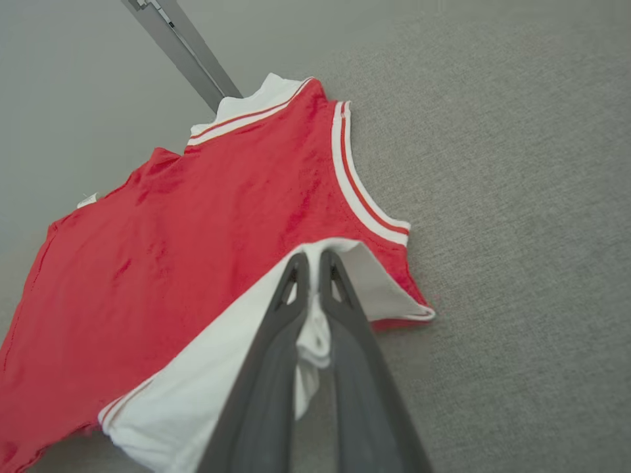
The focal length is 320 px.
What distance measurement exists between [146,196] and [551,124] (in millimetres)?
350

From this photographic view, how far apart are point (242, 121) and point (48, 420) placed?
31.0 cm

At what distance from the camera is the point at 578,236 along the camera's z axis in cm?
16.6

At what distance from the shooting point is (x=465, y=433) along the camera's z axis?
14.8 centimetres

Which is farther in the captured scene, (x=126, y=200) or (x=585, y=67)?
(x=126, y=200)

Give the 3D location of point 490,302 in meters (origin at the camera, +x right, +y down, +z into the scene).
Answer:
(0.089, 0.034, 0.167)

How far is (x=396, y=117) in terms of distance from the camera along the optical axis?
25.9 cm

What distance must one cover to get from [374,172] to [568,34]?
0.585 ft

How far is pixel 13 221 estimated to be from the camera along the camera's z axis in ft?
2.775

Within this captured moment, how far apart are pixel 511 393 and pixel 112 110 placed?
2.654 ft

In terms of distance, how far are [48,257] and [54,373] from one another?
0.181m

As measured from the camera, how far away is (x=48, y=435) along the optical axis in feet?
0.724

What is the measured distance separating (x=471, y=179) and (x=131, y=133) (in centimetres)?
75.0

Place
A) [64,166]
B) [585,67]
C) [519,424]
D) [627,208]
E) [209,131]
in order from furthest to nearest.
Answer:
[64,166]
[209,131]
[585,67]
[627,208]
[519,424]

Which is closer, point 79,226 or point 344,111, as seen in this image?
point 344,111

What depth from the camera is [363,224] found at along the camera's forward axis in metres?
0.216

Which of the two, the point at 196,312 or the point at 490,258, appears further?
the point at 196,312

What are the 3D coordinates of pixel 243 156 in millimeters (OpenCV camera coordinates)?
(-70, -78, 310)

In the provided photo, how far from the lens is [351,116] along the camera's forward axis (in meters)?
0.283

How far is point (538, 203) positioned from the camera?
0.596ft

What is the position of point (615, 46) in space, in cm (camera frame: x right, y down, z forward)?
(20.3, -12.8, 21.6)

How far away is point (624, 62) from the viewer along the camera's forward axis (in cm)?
20.7

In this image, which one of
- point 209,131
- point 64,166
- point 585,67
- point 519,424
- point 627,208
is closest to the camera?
point 519,424
